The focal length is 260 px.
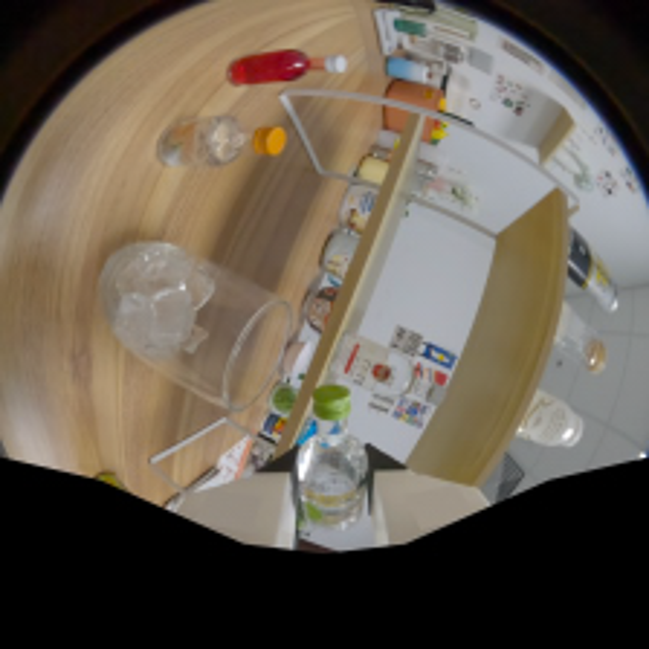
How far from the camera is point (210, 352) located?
0.096m

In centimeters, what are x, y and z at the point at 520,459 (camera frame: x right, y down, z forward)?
(164.3, 111.9, 138.9)

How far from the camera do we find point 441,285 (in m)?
1.846

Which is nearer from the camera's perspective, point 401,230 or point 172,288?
point 172,288

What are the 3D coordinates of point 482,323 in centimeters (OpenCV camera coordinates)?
(21.5, -0.5, 29.7)

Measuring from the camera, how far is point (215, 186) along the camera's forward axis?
0.197 metres

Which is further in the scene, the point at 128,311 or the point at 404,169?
the point at 404,169

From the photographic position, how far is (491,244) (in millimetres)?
1646

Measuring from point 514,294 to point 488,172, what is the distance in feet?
4.001

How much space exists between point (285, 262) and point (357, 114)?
36.7 cm

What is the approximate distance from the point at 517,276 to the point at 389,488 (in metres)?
0.270

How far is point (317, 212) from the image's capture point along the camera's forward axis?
455 mm

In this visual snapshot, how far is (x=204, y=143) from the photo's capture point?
105 millimetres

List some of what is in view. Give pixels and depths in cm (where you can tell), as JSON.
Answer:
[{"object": "orange cap", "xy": [270, 140], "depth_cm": 10.6}, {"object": "lime-green cap", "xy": [331, 404], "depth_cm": 9.7}, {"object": "light wooden bench", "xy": [218, 233], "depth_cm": 23.5}, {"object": "white cap", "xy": [337, 65]}]

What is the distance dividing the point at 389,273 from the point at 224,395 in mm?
1960

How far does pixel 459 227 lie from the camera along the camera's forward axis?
167.4cm

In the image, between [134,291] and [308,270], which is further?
[308,270]

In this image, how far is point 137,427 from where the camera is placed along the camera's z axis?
203mm
